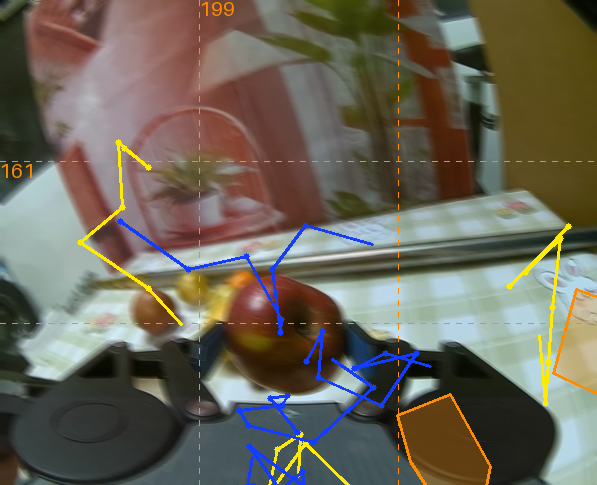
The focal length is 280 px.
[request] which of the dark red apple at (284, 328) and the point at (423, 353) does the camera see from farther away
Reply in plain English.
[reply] Looks like the dark red apple at (284, 328).
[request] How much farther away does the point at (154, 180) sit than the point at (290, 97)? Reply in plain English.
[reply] The point at (154, 180) is 6.4 inches farther back.
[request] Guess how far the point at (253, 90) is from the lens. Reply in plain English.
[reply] 21.3 inches from the camera.
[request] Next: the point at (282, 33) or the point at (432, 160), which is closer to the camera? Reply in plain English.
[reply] It's the point at (282, 33).
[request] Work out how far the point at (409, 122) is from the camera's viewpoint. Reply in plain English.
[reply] Estimated at 20.2 inches.
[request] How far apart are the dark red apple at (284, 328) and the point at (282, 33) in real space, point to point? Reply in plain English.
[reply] Looks like 24.6 inches.
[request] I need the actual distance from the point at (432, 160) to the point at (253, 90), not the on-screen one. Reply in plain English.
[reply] That's roughly 17.1 inches.
